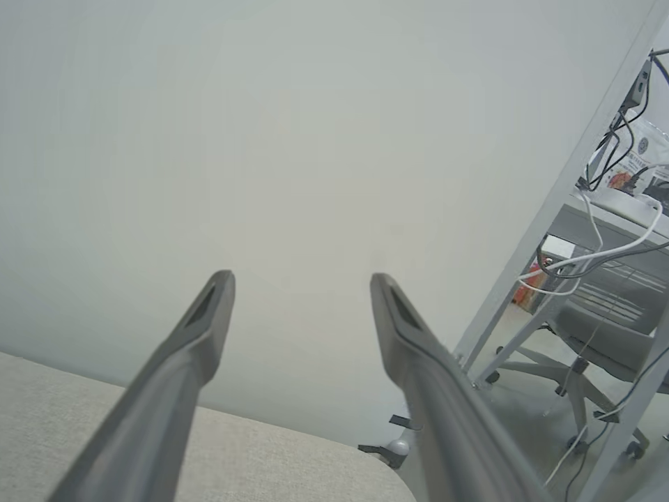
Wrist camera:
The camera depth at the spot at pixel (x=228, y=369) is 57.3 cm.
The camera depth at the spot at pixel (x=447, y=313) is 59.4 cm.
The camera depth at the spot at pixel (x=84, y=19) is 40.6 cm.
